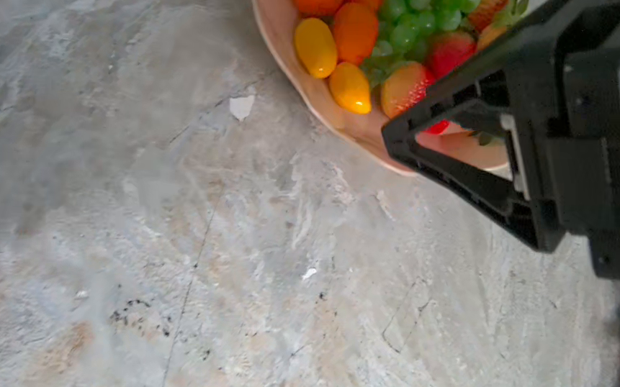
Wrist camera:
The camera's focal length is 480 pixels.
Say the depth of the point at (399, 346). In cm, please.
33.5
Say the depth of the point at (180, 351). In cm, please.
27.3
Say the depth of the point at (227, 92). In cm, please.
32.3
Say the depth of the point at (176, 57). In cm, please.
31.3
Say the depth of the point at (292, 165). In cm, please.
33.1
